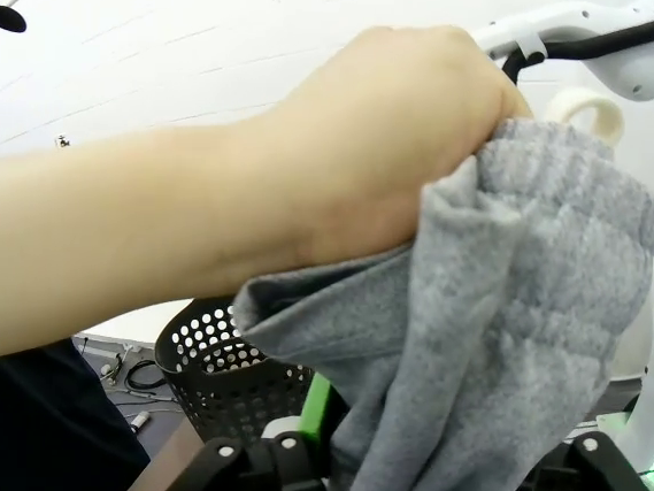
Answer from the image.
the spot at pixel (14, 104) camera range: 2.02m.
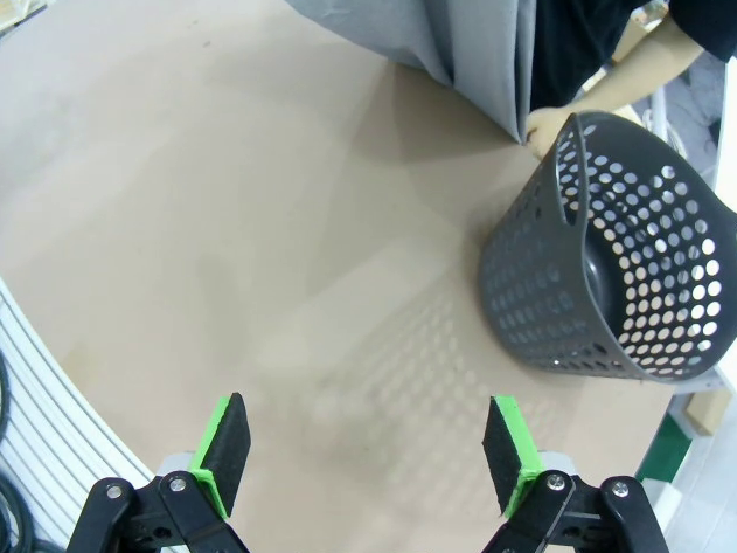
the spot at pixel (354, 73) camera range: 0.52m.
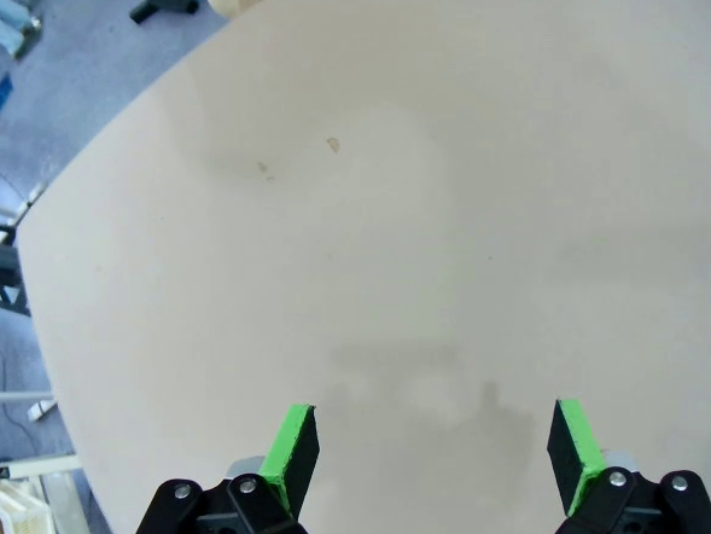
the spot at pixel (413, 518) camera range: 0.26m.
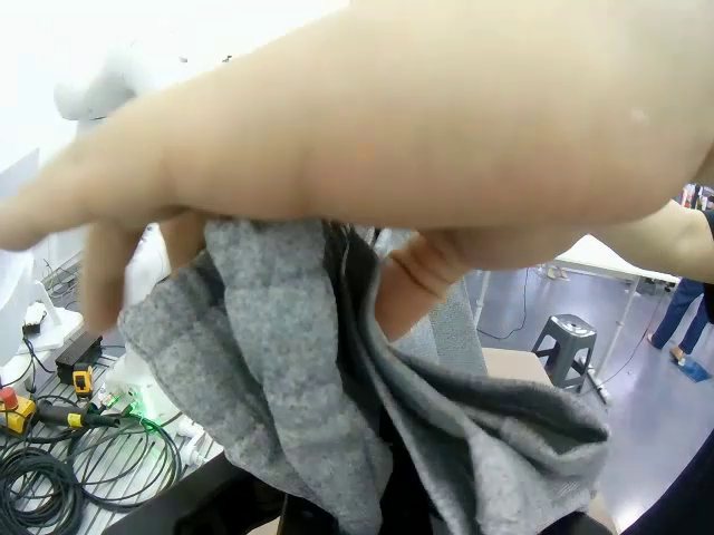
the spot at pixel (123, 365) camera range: 0.72m.
